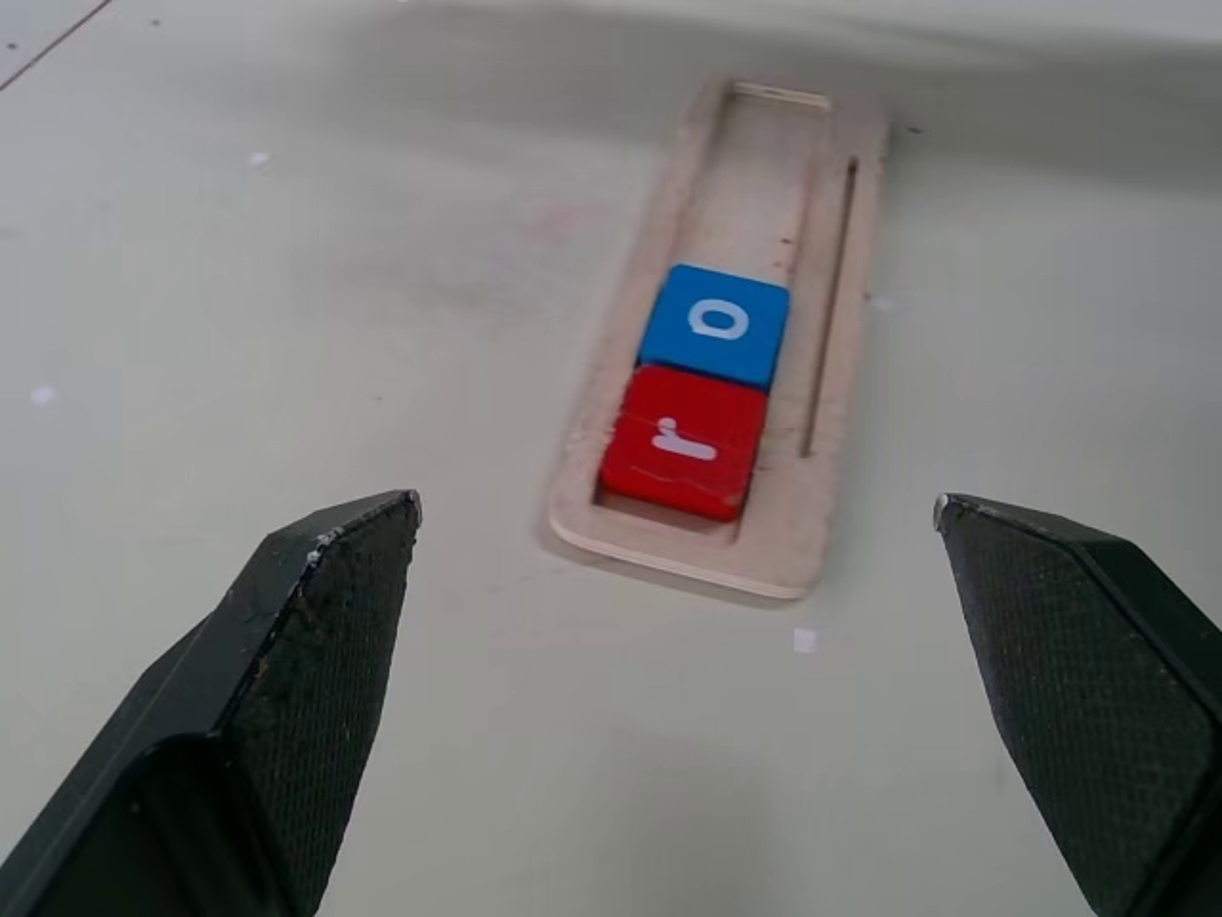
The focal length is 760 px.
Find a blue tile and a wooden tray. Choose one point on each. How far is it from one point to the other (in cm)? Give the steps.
Blue tile: at (715, 323), depth ≈ 17.9 cm
Wooden tray: at (770, 186), depth ≈ 21.1 cm
Gap in the image plane ≈ 4.9 cm
Depth gap = 21.1 - 17.9 = 3.2 cm
Distance = √(gap in the image plane² + depth gap²) = √(4.9² + 3.2²) = 5.9 cm
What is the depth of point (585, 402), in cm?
17.5
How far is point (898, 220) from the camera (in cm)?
20.7
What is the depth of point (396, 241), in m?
0.201
